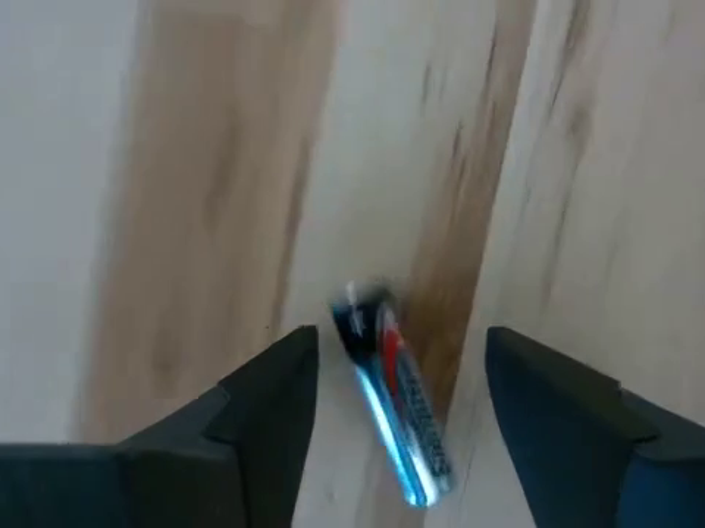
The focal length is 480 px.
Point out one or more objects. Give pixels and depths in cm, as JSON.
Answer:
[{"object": "lone battery", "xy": [392, 418], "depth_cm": 10.3}]

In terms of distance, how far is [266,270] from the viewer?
0.112m

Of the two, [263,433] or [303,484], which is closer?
[263,433]

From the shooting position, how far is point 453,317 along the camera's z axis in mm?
114

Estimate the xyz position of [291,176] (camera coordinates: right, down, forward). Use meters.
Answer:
(-0.014, -0.020, 0.111)

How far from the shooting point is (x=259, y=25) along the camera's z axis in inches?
4.30

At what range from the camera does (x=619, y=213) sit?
113 millimetres

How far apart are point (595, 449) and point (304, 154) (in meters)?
0.082

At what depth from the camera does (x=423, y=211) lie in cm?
11.2

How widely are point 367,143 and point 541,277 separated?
2.07 inches

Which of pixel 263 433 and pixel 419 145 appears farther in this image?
pixel 419 145

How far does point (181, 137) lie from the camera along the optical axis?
0.110 m

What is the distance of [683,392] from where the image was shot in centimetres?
11.6

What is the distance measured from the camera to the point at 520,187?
11.2 cm

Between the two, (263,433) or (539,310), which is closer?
(263,433)

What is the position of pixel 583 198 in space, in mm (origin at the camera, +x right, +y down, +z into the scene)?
(56, -16, 113)

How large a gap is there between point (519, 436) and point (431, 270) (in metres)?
0.042

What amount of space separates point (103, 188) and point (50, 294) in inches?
1.09
